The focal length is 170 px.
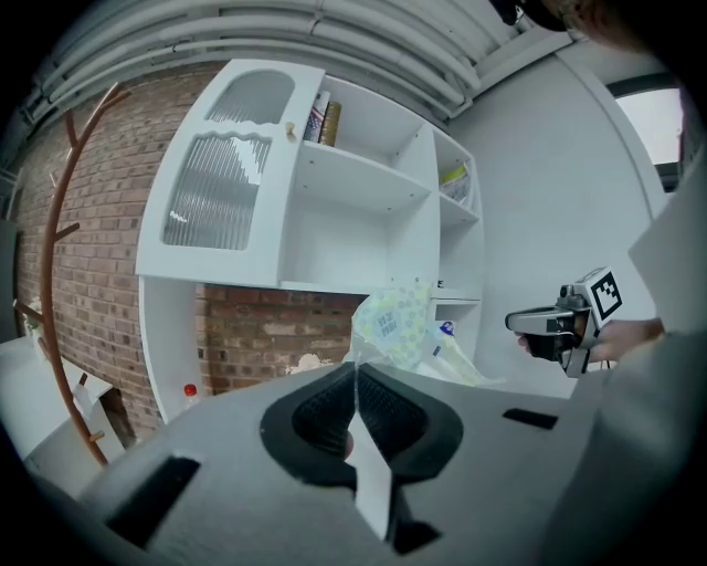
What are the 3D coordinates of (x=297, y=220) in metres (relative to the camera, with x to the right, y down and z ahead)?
(-0.188, -0.208, 0.526)

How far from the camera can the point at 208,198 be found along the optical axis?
0.231 m

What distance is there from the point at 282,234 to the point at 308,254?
26.8 centimetres

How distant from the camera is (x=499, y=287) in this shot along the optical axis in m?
0.743

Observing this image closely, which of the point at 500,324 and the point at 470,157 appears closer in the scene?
the point at 470,157

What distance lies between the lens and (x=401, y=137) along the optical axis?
541 millimetres

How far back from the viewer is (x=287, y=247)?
0.520 meters

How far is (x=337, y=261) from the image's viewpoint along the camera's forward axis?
586 mm

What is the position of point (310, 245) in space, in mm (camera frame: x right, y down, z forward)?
(-144, -124, 549)

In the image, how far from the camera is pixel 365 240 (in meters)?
0.624

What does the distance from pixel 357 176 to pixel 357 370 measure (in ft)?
1.552

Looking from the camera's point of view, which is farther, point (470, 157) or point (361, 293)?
point (470, 157)

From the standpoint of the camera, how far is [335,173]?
40.6 centimetres

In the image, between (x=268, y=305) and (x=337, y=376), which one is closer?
(x=337, y=376)

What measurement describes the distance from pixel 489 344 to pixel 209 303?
1334mm

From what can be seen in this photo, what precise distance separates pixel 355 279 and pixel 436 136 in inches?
25.91

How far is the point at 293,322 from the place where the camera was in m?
0.600

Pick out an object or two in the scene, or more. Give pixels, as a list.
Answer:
- pack (397,321)
